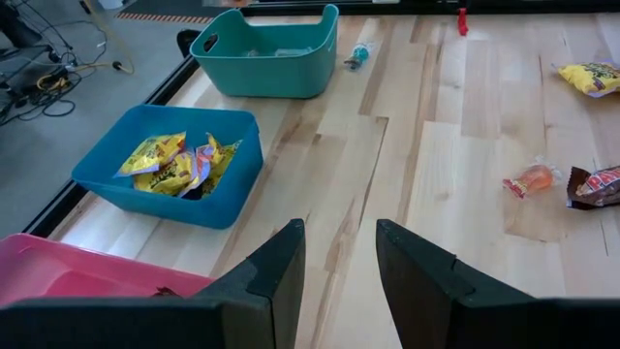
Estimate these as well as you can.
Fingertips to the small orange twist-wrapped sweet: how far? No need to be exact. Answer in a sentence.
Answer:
The separation between the fingertips and the small orange twist-wrapped sweet measures 301 millimetres.
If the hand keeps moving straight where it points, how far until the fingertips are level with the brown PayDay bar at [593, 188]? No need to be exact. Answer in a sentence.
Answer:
The forward offset of the brown PayDay bar at [593, 188] from the gripper's fingertips along the tool axis is 162 millimetres.
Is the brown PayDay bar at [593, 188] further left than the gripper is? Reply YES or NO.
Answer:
NO
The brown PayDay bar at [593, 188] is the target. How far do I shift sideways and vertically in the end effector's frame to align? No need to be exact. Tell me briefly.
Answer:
It's 240 millimetres to the right and 49 millimetres down.
